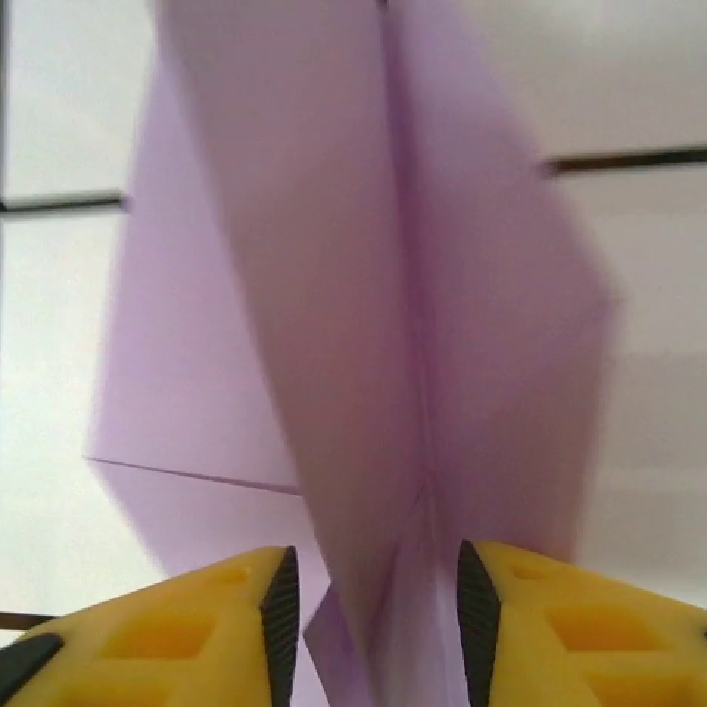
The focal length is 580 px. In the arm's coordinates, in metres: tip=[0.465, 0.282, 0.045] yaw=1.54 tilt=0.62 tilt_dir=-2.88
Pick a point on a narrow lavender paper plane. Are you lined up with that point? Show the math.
Narrow lavender paper plane: pixel (355, 357)
Spot straight below the gripper: (399, 549)
Offset right in the picture ≈ -0.008 m
Offset up in the picture ≈ 0.038 m
Picture right, in the arm's axes = (cos(yaw), sin(yaw)) = (cos(1.54), sin(1.54)) = (0.031, 1.000)
Picture up, in the arm's axes = (-sin(yaw), cos(yaw)) = (-1.000, 0.031)
Move = offset right · picture right + offset up · picture up = -0.008 · (0.031, 1.000) + 0.038 · (-1.000, 0.031) = (-0.038, -0.007) m
Goal = tip + move = (0.465, 0.282) + (-0.038, -0.007) = (0.427, 0.275) m
Length of the move = √((-0.038)² + (-0.007)²) = 0.039 m
Lined up (within 0.02 m)? 0.039 ≥ 0.02, so no
